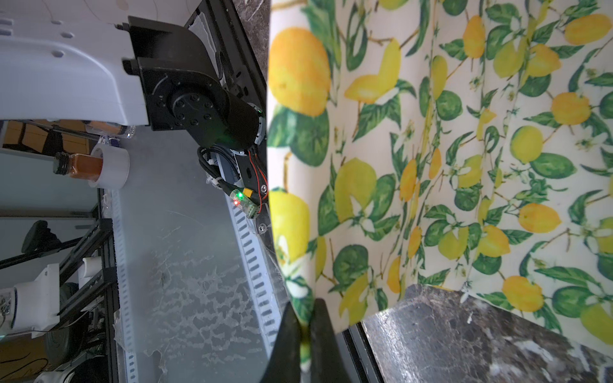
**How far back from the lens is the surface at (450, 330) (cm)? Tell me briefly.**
The surface at (450, 330) lies at roughly 18.0 cm from the camera.

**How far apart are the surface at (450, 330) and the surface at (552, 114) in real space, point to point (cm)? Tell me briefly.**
The estimated distance from the surface at (552, 114) to the surface at (450, 330) is 17.2 cm.

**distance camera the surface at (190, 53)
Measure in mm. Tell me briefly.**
The range from the camera to the surface at (190, 53) is 189 mm.

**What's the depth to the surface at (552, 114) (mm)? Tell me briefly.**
Along the camera's viewing axis, the surface at (552, 114) is 151 mm out.

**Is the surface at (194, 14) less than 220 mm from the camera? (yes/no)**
no

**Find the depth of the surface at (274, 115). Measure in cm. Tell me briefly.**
Seen from the camera, the surface at (274, 115) lies at a depth of 6.8 cm.

